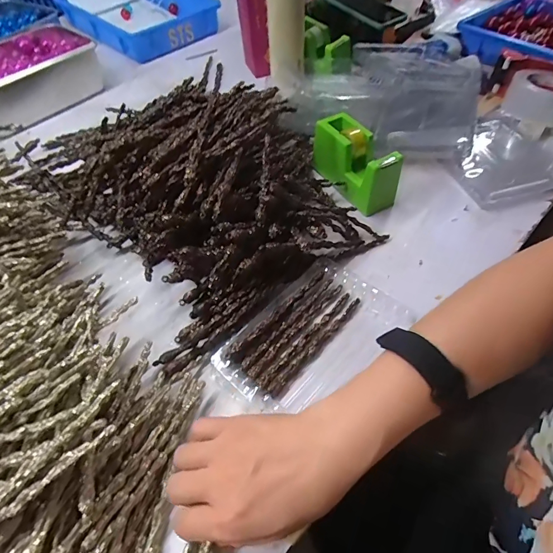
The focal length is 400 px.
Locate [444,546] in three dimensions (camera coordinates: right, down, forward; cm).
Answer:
(18.8, 30.2, 44.4)

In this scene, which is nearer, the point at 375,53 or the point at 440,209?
the point at 440,209

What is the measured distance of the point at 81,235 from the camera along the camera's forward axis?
0.529m

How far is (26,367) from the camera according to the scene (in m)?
0.304

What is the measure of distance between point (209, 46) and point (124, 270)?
1.961 feet

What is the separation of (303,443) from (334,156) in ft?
1.286

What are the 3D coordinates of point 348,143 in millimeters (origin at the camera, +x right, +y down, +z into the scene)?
(92, -170, 509)

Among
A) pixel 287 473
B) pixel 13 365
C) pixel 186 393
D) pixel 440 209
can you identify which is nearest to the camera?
pixel 287 473

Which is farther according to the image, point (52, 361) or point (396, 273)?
point (396, 273)

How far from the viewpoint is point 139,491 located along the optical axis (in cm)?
31.4

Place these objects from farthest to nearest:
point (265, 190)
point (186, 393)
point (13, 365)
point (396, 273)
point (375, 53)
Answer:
point (375, 53) > point (396, 273) > point (265, 190) > point (186, 393) > point (13, 365)

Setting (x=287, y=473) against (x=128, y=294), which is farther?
(x=128, y=294)

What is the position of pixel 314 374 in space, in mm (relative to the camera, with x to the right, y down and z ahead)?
(38, 97, 394)

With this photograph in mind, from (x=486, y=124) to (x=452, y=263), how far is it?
0.311 m

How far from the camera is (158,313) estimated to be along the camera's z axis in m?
0.456

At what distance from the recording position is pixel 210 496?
0.276 meters

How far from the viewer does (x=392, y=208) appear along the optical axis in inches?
21.32

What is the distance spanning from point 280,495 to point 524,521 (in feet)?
0.626

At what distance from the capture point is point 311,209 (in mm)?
444

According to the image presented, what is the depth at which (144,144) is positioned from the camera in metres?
0.430

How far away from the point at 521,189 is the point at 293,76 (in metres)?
0.376

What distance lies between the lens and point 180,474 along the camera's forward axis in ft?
0.965

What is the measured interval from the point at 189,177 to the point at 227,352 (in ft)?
0.573
